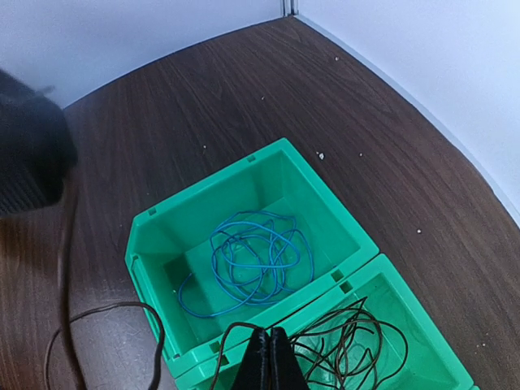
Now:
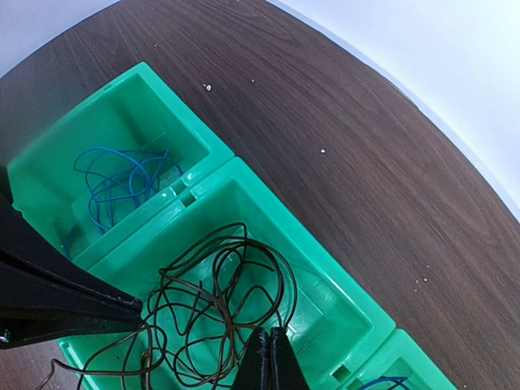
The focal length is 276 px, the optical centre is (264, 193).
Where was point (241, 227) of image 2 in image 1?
[360, 302]
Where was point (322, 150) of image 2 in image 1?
[419, 230]
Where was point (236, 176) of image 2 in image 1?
[383, 271]
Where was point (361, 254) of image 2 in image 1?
[440, 322]
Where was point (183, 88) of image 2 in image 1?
hidden
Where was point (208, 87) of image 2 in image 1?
[321, 155]
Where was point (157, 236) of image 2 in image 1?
[317, 314]
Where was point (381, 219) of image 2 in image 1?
[458, 294]
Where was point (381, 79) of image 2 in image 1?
[465, 161]
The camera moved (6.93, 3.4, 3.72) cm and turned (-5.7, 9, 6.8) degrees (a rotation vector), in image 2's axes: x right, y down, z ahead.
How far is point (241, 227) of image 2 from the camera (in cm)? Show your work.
Match in image 1: (360, 302)
Lens distortion: too large to triangulate
Depth ≈ 18.5 cm
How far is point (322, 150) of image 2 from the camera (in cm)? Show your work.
Match in image 1: (419, 230)
Lens distortion: too large to triangulate
Depth ≈ 24.4 cm
